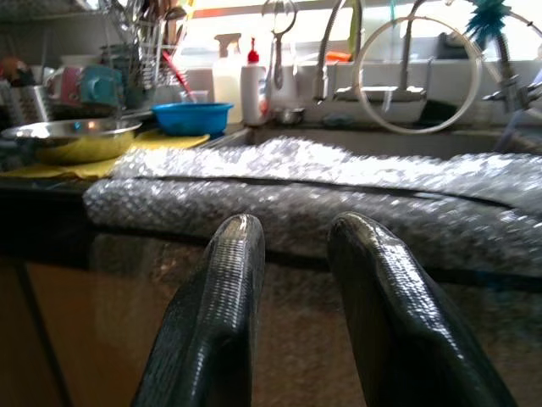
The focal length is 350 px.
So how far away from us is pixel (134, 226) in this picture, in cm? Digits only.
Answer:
33.4
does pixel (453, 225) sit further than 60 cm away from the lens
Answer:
nope
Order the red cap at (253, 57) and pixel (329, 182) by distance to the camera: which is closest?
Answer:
pixel (329, 182)
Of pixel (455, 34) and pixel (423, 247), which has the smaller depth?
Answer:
pixel (423, 247)
